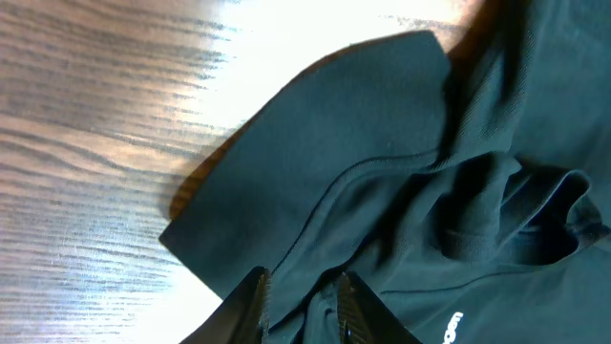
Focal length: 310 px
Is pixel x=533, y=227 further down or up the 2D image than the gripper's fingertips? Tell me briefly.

Pixel x=533, y=227 is further up in the 2D image.

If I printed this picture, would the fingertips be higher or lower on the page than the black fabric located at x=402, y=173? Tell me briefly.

In the picture, the fingertips appear lower than the black fabric located at x=402, y=173.

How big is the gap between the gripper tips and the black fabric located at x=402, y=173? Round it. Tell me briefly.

The black fabric sits 9 cm from the gripper's fingertips.

